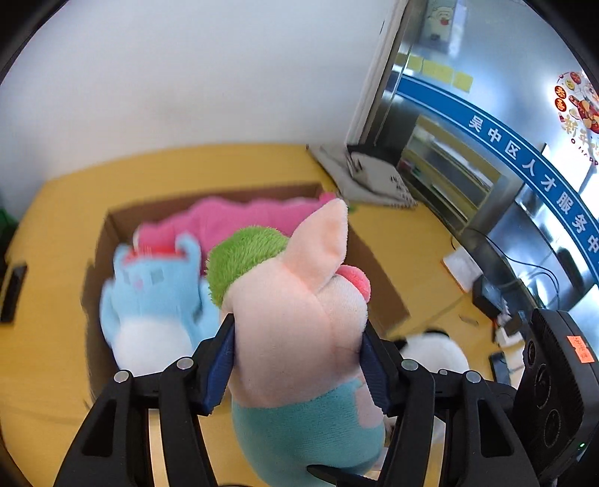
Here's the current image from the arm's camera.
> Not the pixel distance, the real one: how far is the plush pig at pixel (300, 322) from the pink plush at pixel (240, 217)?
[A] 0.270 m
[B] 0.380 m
A
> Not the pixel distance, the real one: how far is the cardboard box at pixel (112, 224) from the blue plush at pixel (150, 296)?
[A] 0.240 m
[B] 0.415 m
A
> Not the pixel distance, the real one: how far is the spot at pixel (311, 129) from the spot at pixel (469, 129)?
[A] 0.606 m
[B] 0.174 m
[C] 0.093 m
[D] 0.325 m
A
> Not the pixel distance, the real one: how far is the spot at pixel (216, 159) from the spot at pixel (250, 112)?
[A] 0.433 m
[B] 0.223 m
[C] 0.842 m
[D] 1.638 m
B
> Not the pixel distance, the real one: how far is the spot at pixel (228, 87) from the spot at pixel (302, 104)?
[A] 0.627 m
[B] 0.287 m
B
